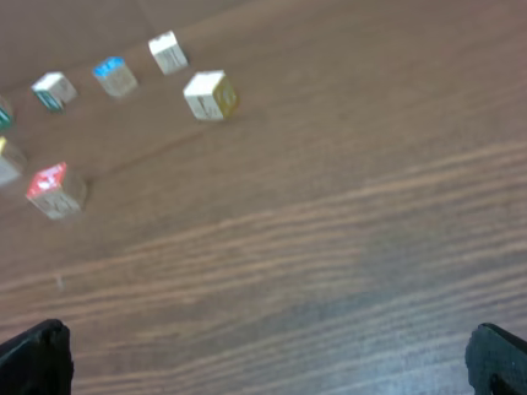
The true width of the red-faced cube at <56, 188> is 4.5cm.
Looking through the camera, the pale cream cube at <168, 55> is about 43.0cm away.
The depth of the red-faced cube at <56, 188> is 30.6cm.
